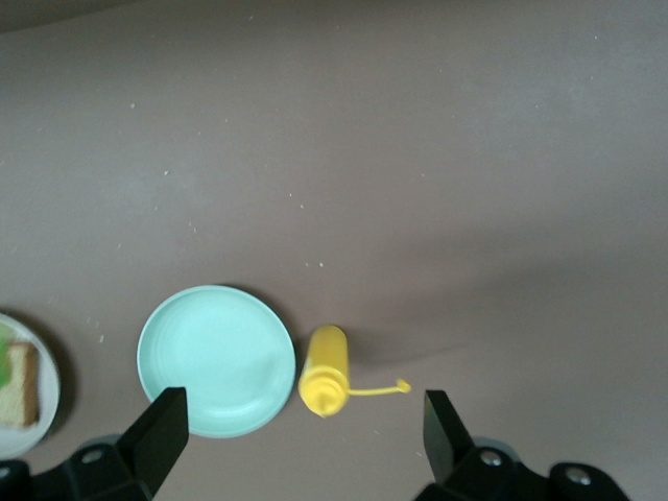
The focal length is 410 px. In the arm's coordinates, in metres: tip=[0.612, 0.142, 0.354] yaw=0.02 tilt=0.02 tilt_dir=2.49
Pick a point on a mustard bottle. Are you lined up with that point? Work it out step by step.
Mustard bottle: pixel (324, 371)
Spot straight below the gripper: (330, 271)
Gap right in the picture ≈ -0.004 m
Gap up in the picture ≈ -0.076 m
Picture right, in the arm's axes = (cos(yaw), sin(yaw)) = (cos(0.02), sin(0.02)) = (1.000, 0.020)
Picture up, in the arm's axes = (-sin(yaw), cos(yaw)) = (-0.020, 1.000)
Move = gap right × picture right + gap up × picture up = -0.004 × (1.000, 0.020) + (-0.076) × (-0.020, 1.000) = (-0.002, -0.076) m
Target = tip + move = (0.612, 0.142) + (-0.002, -0.076) = (0.610, 0.066) m
Distance to move = √((-0.002)² + (-0.076)²) = 0.076 m
Lined up (within 0.02 m)? 0.076 ≥ 0.02, so no
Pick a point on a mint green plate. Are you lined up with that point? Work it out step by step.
Mint green plate: pixel (216, 360)
Spot straight below the gripper: (330, 271)
Gap right in the picture ≈ -0.149 m
Gap up in the picture ≈ -0.115 m
Picture right, in the arm's axes = (cos(yaw), sin(yaw)) = (cos(0.02), sin(0.02)) = (1.000, 0.020)
Picture up, in the arm's axes = (-sin(yaw), cos(yaw)) = (-0.020, 1.000)
Move = gap right × picture right + gap up × picture up = -0.149 × (1.000, 0.020) + (-0.115) × (-0.020, 1.000) = (-0.147, -0.118) m
Target = tip + move = (0.612, 0.142) + (-0.147, -0.118) = (0.465, 0.024) m
Distance to move = √((-0.147)² + (-0.118)²) = 0.189 m
Lined up (within 0.02 m)? 0.189 ≥ 0.02, so no
